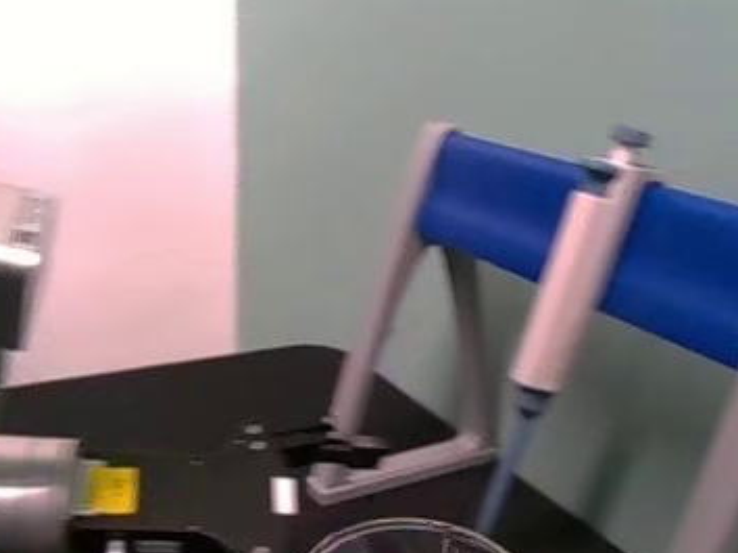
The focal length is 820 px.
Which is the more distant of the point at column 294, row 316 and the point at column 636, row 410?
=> The farther one is the point at column 294, row 316.
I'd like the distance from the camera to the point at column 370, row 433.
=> Estimated at 27.8 inches.
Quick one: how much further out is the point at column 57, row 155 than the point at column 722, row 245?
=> Roughly 23.7 inches.
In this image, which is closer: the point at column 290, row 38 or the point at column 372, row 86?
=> The point at column 372, row 86, it seems.
